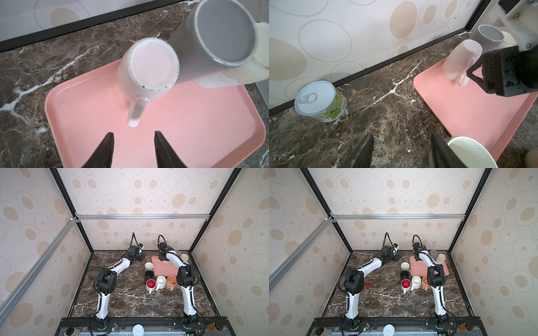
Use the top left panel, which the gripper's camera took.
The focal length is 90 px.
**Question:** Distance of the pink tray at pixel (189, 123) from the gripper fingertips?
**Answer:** 0.154 metres

